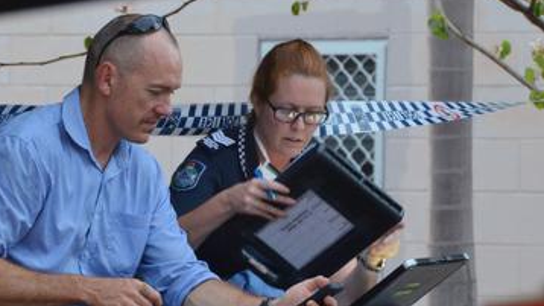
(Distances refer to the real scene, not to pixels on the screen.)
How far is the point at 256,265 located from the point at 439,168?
41.9 ft

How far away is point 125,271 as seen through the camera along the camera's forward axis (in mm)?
9784

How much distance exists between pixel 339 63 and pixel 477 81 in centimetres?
100

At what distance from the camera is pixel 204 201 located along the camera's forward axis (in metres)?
10.6

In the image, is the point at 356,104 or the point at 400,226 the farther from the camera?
the point at 356,104

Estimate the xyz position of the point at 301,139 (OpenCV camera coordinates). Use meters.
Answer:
(0.09, -0.04, 10.79)

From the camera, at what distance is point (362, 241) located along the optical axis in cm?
957

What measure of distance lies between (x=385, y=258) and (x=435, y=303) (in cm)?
1061

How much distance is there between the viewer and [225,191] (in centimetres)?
1003

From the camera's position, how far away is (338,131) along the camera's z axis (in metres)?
15.4

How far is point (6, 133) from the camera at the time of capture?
372 inches

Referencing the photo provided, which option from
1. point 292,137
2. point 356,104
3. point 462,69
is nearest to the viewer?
point 292,137

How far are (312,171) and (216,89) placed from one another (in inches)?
551

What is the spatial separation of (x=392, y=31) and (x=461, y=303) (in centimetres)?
217

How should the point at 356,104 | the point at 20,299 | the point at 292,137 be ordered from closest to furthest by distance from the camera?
the point at 20,299 < the point at 292,137 < the point at 356,104

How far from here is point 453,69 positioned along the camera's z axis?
22.5 metres

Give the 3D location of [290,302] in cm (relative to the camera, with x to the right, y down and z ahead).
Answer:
(5, 41, 949)

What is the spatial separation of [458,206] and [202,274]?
12.7 meters

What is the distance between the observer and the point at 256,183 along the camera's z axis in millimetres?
9678

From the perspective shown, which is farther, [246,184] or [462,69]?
[462,69]

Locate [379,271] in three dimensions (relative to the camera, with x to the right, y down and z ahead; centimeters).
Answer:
(35, 39, 1136)

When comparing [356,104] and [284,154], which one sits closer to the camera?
[284,154]

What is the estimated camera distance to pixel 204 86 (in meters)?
23.5
